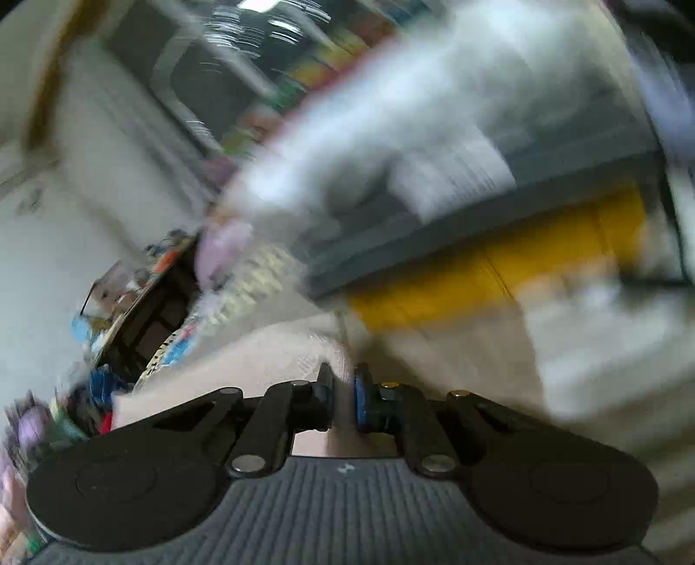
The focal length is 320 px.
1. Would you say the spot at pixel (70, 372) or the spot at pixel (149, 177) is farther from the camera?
spot at pixel (149, 177)
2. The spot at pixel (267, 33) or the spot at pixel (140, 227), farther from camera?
spot at pixel (140, 227)
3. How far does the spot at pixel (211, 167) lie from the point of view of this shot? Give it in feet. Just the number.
5
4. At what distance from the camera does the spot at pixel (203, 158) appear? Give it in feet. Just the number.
5
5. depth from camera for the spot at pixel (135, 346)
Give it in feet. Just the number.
5
